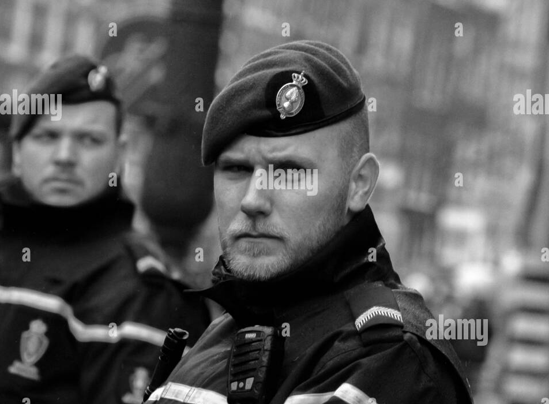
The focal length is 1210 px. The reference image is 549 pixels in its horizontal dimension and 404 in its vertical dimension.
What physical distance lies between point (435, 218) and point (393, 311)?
38.0 metres

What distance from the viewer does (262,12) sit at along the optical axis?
2685 cm

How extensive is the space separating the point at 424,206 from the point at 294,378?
3906 cm

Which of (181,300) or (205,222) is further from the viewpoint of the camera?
(205,222)

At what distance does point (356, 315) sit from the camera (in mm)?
2353

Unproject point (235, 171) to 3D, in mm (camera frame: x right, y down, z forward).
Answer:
(-82, -63, 2534)

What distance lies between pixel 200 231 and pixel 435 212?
121 ft

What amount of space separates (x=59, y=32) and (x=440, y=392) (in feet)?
129

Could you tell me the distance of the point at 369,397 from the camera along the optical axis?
86.7 inches

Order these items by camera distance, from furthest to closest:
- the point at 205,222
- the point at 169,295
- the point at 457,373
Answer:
the point at 205,222 > the point at 169,295 > the point at 457,373

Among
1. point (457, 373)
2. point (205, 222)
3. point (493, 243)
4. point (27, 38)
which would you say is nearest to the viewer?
point (457, 373)

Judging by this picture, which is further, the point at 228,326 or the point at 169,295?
the point at 169,295

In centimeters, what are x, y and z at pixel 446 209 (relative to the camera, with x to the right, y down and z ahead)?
(573, 26, 4026)

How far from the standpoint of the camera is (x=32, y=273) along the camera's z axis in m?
3.97

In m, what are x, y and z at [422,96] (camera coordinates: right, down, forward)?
(4.28, -3.06, 34.91)

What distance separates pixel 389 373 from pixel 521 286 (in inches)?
347

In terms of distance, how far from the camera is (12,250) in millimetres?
4122

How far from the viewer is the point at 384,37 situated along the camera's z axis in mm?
32772

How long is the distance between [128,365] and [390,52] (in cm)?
2859

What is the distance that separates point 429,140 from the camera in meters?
36.1

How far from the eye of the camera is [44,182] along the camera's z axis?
413 cm

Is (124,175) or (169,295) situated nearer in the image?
(169,295)

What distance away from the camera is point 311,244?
96.8 inches
